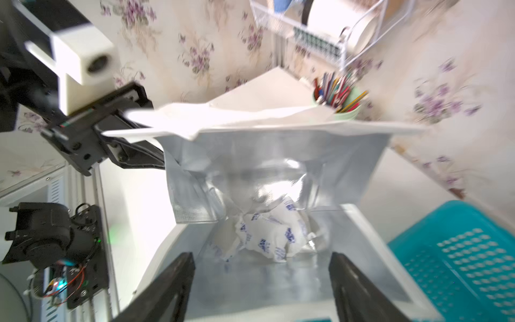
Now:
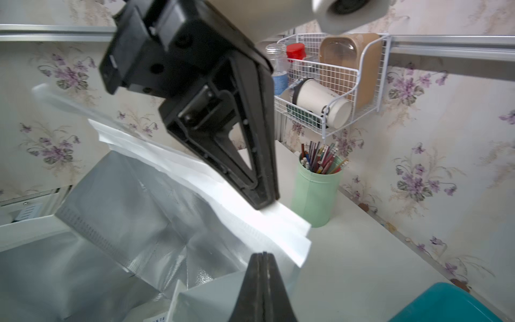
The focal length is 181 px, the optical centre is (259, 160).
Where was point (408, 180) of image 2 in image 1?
[427, 103]
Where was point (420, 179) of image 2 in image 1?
[441, 100]
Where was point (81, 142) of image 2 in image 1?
hidden
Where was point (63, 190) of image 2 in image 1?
hidden
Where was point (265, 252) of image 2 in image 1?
moved
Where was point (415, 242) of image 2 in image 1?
[421, 161]
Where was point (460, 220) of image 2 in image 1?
[474, 139]
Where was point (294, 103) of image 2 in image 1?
[304, 24]
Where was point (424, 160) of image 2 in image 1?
[451, 79]
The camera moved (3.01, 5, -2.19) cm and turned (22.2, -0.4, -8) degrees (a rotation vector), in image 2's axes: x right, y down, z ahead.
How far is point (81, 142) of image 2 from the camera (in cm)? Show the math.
Same point in image 1: hidden, so can't triangulate
Estimated depth ~ 54.6 cm
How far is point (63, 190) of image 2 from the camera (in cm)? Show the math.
Same point in image 1: hidden, so can't triangulate
Estimated depth ~ 56.1 cm
